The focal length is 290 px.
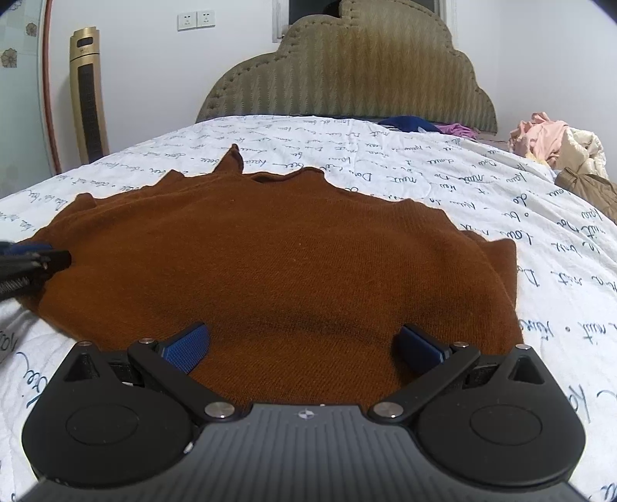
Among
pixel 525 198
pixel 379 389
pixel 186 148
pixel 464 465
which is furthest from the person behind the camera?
pixel 186 148

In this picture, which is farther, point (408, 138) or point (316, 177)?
point (408, 138)

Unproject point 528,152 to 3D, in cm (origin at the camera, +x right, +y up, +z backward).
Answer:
(71.5, 33.8, -66.0)

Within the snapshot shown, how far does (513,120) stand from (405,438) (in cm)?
247.4

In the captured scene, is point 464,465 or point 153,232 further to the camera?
point 153,232

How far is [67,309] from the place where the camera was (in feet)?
0.443

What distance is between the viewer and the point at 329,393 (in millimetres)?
114

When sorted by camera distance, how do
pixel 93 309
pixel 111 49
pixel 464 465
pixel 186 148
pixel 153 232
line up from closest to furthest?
pixel 464 465
pixel 93 309
pixel 153 232
pixel 186 148
pixel 111 49

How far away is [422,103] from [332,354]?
175.0 centimetres

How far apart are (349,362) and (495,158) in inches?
23.84

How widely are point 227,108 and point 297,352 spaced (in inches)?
49.69

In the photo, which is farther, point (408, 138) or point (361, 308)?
point (408, 138)

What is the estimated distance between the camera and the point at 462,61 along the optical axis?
52.95 inches

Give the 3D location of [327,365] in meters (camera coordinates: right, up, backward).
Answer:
(0.011, -0.050, -0.127)

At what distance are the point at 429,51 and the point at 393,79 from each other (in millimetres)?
357

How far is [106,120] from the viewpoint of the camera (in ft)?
3.105

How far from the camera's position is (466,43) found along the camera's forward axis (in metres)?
1.297

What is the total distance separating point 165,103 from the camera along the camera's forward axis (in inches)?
40.57

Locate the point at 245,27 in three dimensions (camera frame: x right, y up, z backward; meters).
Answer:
(-0.271, 1.048, -0.972)

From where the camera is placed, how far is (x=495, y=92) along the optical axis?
1572 mm

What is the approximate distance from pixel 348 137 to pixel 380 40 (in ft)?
3.552

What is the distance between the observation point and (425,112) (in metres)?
1.463

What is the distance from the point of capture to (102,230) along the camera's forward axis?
21.2 centimetres
